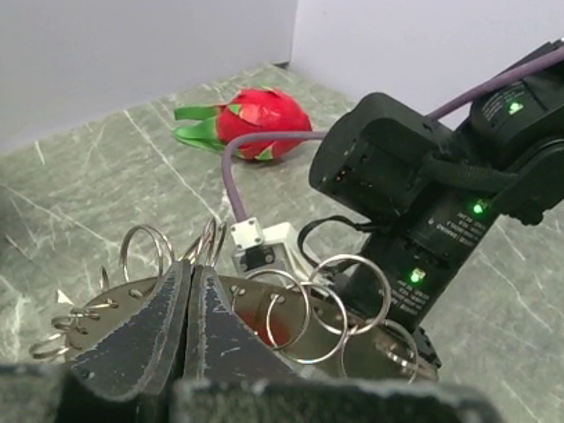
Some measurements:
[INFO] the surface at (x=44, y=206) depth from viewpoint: 603 mm
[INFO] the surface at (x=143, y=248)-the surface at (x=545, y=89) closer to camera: the surface at (x=545, y=89)
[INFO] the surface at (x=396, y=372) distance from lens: 348 mm
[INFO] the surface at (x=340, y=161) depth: 326 mm
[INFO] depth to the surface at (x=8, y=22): 618 mm
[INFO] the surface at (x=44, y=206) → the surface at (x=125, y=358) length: 581 mm
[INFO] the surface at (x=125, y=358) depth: 80 mm
